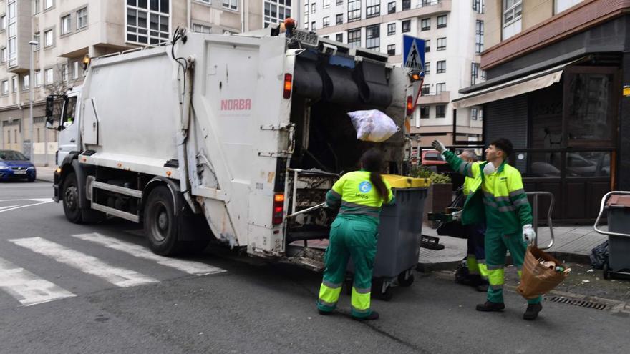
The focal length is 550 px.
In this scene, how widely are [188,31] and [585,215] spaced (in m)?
7.91

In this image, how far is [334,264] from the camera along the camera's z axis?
195 inches

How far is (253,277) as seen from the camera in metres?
6.38

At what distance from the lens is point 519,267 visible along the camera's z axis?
515 cm

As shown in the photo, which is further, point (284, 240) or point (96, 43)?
point (96, 43)

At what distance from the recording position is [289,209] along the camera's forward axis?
5906 mm

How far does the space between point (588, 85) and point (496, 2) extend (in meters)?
5.42

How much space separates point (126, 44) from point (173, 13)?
3788mm

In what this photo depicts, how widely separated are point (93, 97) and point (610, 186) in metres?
9.43

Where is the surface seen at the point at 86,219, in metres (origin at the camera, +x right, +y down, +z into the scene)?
(-4.11, 0.76, 9.88)

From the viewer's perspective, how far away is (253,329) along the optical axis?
4504mm

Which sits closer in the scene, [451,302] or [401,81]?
[451,302]

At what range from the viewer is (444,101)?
5188 centimetres

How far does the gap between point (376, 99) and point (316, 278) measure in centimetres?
233

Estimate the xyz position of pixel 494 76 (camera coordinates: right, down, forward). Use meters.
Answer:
(4.82, -2.71, 14.70)

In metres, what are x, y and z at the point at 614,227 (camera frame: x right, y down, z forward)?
(3.53, 0.60, 6.45)

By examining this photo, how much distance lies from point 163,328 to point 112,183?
5.04 meters

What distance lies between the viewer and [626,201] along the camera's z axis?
255 inches

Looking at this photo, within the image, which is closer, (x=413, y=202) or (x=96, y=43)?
(x=413, y=202)

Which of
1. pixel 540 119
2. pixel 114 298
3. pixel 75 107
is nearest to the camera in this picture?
pixel 114 298

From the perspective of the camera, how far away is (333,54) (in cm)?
625

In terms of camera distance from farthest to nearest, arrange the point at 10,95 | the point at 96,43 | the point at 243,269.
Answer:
the point at 10,95, the point at 96,43, the point at 243,269

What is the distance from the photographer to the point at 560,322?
4961mm
